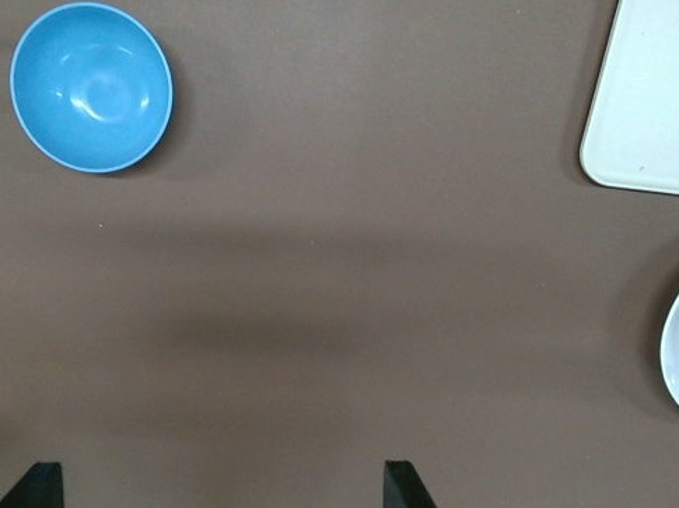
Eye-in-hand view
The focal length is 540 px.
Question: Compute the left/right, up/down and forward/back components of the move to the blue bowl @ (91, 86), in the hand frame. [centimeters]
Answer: left: 13.9, up: 19.5, forward: 33.3

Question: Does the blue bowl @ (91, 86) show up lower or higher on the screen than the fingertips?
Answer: higher

